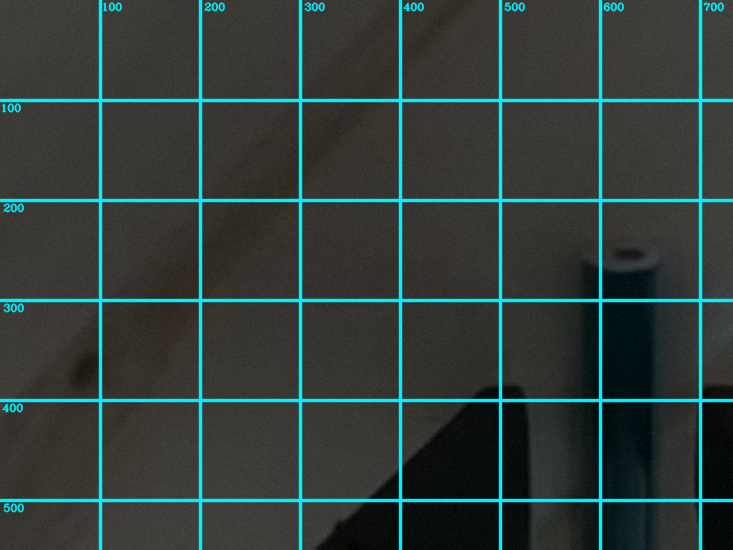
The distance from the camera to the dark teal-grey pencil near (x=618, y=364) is 11 centimeters.
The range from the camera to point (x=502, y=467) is 9 centimeters.
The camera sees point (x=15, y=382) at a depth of 12 centimeters.
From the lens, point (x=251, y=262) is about 11 centimeters away.
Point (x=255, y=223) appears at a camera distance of 11 centimeters.
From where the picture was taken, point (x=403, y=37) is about 10 centimeters away.
